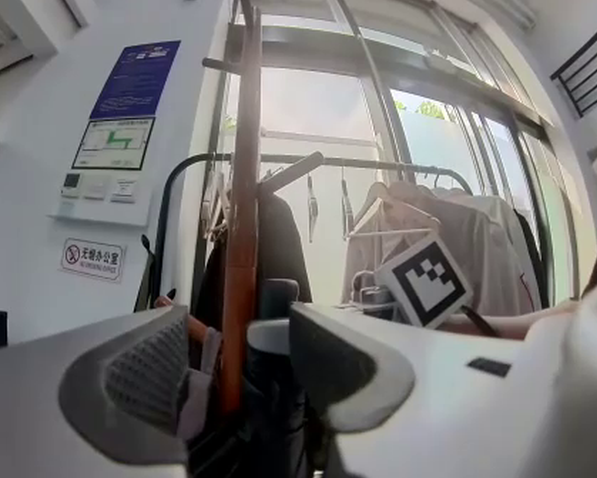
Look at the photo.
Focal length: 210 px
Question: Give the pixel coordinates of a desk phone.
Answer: not in view

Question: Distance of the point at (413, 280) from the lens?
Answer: 6.4 inches

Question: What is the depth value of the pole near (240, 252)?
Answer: 8.5 inches

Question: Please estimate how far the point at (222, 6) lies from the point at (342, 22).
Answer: 41.4 inches

